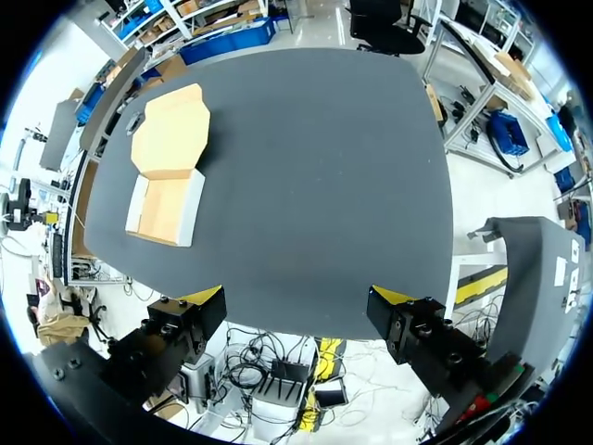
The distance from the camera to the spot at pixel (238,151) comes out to 0.352 m.
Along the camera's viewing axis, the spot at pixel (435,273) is 0.261 m out.
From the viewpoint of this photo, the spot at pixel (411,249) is 0.275 m away.
